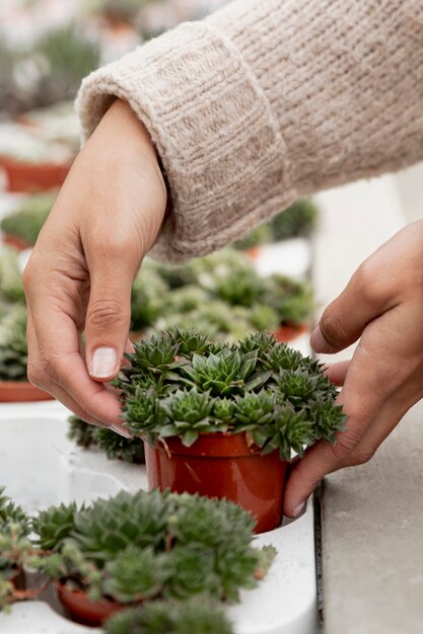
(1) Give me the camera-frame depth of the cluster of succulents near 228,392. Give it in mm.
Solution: 899 mm or so.
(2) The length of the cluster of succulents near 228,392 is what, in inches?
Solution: I'd say 5.0 in.
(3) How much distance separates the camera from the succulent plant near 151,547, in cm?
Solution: Depth: 78.3 cm.
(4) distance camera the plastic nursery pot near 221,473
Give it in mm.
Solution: 896 mm.
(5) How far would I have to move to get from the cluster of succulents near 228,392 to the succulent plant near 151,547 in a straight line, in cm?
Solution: ~14.1 cm
